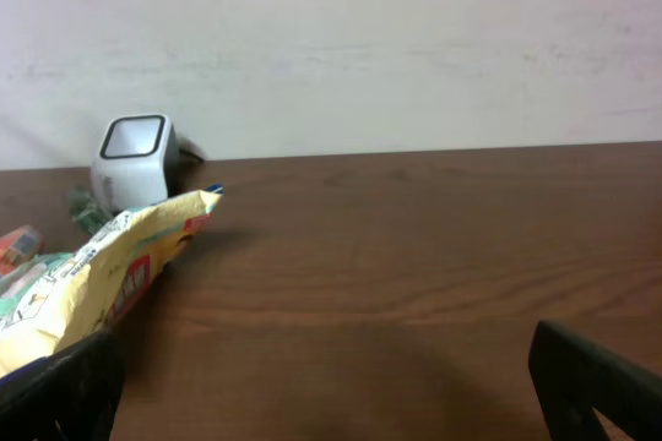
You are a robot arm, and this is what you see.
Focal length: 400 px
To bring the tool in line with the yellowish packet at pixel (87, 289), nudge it left.
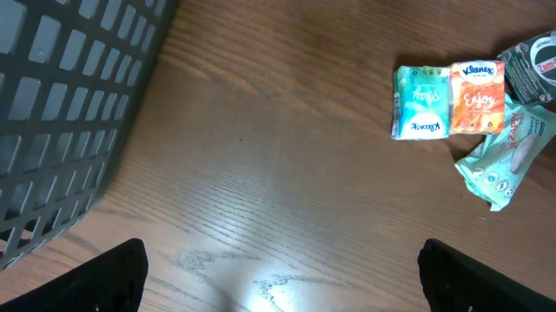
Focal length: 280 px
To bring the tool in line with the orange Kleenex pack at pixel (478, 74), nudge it right.
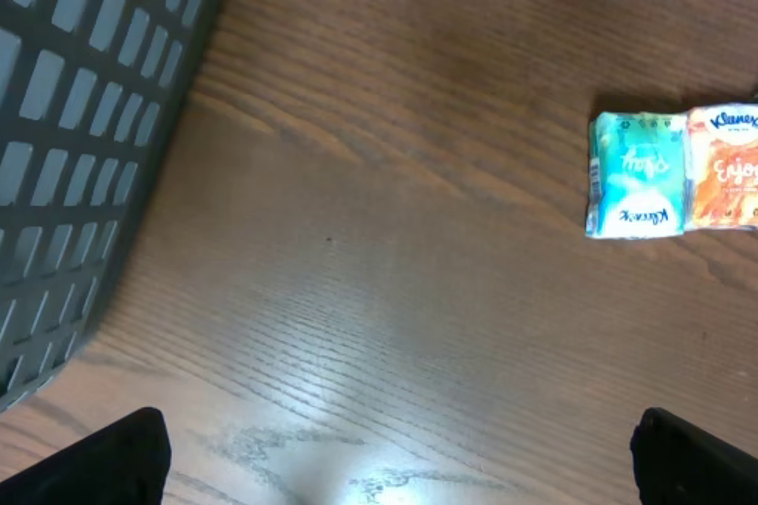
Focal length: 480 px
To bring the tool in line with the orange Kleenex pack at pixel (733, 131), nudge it right.
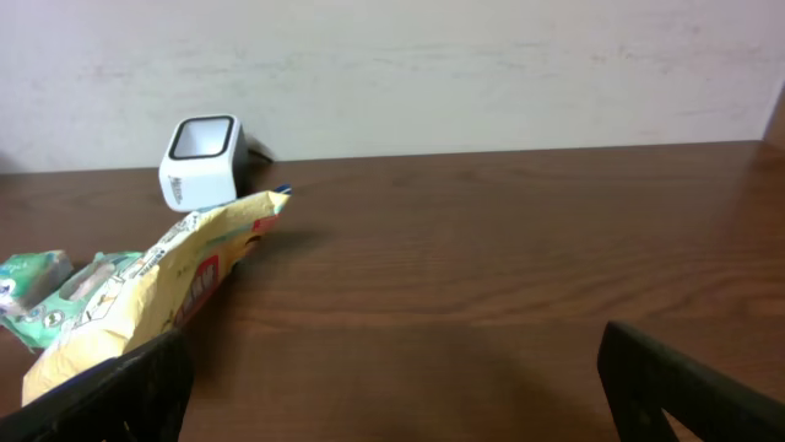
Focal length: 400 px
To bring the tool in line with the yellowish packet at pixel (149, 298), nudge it left.
